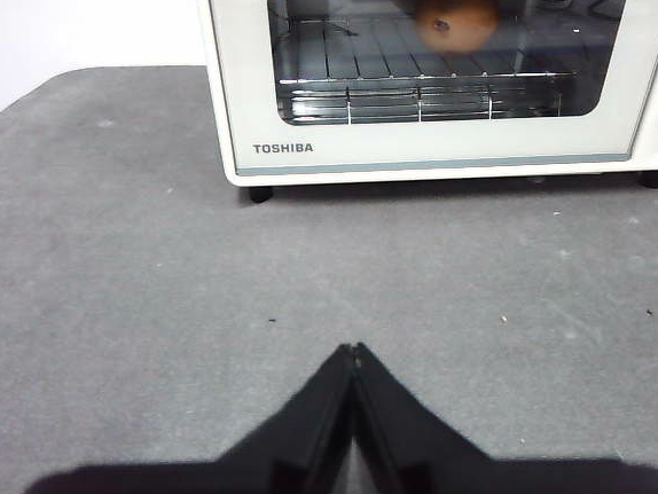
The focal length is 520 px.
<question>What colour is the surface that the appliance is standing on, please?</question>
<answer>The surface is grey.</answer>
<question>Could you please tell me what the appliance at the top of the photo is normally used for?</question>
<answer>Toasting or baking food</answer>
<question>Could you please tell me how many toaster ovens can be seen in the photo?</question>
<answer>Just one</answer>
<question>What's the depth to the oven at (x=435, y=153)? Write numbers in words.</question>
<answer>Thirty-seven centimetres.</answer>
